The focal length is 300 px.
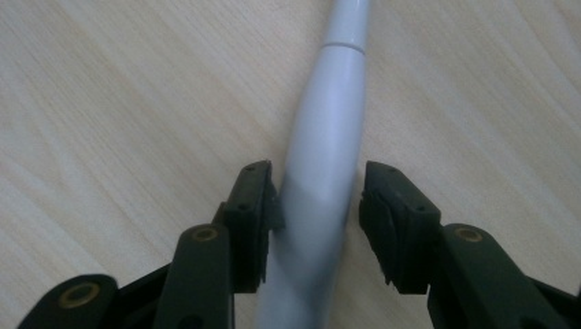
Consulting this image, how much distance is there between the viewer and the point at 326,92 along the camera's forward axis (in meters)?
0.105

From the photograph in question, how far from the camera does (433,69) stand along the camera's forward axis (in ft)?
0.395

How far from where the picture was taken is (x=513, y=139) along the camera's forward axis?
121 millimetres

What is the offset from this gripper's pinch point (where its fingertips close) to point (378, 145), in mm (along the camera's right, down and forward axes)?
(27, -14, 9)

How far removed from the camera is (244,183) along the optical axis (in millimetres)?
82

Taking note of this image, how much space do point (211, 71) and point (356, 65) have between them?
0.057 metres

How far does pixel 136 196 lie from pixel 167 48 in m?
0.062

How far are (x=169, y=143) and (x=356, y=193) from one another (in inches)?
3.02

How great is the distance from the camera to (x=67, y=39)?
0.120 m

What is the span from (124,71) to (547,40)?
17.2cm

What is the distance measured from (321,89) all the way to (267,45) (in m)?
0.033

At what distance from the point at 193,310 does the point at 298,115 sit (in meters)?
0.079

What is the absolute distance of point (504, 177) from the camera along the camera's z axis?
4.78 inches

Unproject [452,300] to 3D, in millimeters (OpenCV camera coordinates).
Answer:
(34, 28, 61)

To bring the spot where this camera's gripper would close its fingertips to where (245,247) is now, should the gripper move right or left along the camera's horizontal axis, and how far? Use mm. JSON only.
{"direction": "left", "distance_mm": 19}

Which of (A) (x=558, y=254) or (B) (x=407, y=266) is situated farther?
(A) (x=558, y=254)

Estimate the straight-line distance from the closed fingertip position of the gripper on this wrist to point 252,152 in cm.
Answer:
2.8

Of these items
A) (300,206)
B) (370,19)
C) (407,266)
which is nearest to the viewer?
(407,266)

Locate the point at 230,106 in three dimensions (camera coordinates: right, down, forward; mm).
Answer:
(-24, -23, 121)

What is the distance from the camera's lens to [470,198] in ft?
0.399

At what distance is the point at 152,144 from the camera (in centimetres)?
12.1

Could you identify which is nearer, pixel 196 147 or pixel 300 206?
pixel 300 206

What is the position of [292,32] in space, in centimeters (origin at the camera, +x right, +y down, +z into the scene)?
(0.1, -5.3, 12.0)

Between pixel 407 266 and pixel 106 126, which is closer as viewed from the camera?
pixel 407 266

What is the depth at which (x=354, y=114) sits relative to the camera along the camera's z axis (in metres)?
0.106

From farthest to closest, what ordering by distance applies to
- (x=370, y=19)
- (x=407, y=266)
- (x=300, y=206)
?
(x=370, y=19) > (x=300, y=206) > (x=407, y=266)

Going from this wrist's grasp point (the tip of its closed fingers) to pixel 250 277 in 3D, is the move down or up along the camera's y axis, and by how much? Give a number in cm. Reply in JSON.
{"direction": "down", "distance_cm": 2.1}
